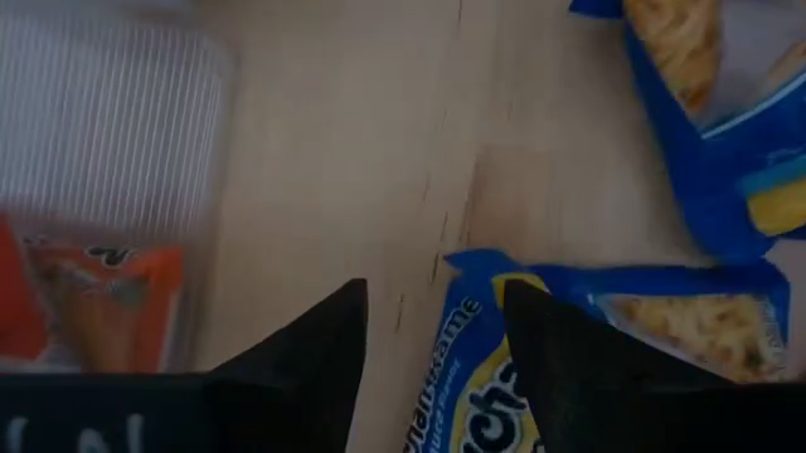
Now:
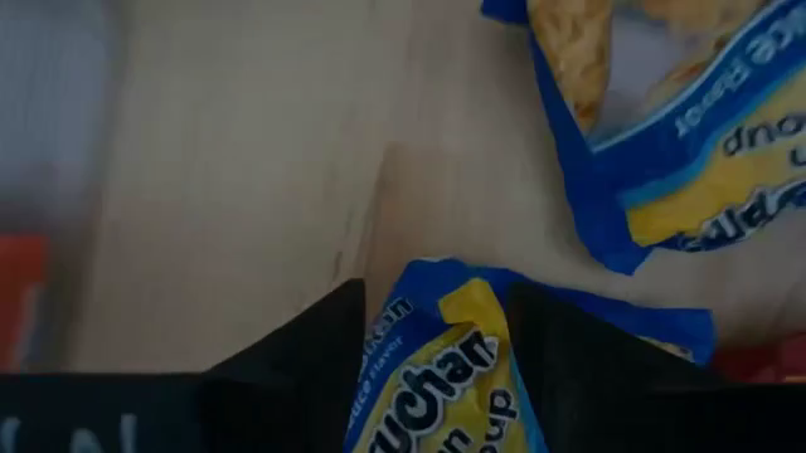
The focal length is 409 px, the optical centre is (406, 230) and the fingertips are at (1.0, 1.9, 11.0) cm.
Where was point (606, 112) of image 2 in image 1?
[720, 96]
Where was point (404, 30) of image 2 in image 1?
[490, 36]
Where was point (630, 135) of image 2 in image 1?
[748, 117]
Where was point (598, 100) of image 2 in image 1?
[709, 84]
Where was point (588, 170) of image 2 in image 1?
[699, 158]
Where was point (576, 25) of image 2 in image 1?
[680, 10]
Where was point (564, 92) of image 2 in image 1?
[668, 80]
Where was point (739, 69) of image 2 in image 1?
out of view
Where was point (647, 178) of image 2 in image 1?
[771, 161]
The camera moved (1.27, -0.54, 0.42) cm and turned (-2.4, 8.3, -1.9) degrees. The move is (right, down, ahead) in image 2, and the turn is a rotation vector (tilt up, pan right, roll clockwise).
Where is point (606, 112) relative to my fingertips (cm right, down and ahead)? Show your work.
Same point in image 1: (720, 96)
Lens distortion: small
Corrected for the turn = (720, 96) rotated by (2.4, -8.3, 1.9) degrees = (642, 99)
Shift in x = 642 - 606 = 36 px
Pixels from centre = 642 - 406 = 236 px
Depth = (focal length * move right - pixels from centre * move ahead) / shift = (409 * 1.27 - 236 * 0.42) / 36 = (519.43 - 99.12) / 36 = 420.31 / 36 = 11.7 cm
Right of the camera = (x - centre x) * depth / focal length = (606 - 406) * 11.7 / 409 = 5.7 cm
Down from the camera = (y - centre y) * depth / focal length = (112 - 230) * 11.7 / 409 = -3.4 cm
From the fingertips = (right, down, depth) - fingertips = (5.7, -3.4, 11.7) - (1.0, 1.9, 11.0) = (4.7, -5.3, 0.7) cm
Would closing now pinch that exact spot? no
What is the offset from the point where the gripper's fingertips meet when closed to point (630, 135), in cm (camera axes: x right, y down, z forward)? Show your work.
Same point in image 1: (748, 117)
Lens distortion: small
Corrected for the turn = (748, 117) rotated by (2.4, -8.3, 1.9) degrees = (664, 120)
Shift in x = 664 - 630 = 34 px
Pixels from centre = 664 - 406 = 258 px
Depth = (focal length * move right - pixels from centre * move ahead) / shift = (409 * 1.27 - 258 * 0.42) / 34 = (519.43 - 108.36) / 34 = 411.07 / 34 = 12.1 cm
Right of the camera = (x - centre x) * depth / focal length = (630 - 406) * 12.1 / 409 = 6.6 cm
Down from the camera = (y - centre y) * depth / focal length = (135 - 230) * 12.1 / 409 = -2.8 cm
From the fingertips = (right, down, depth) - fingertips = (6.6, -2.8, 12.1) - (1.0, 1.9, 11.0) = (5.6, -4.7, 1.1) cm
Would closing now pinch that exact spot? no
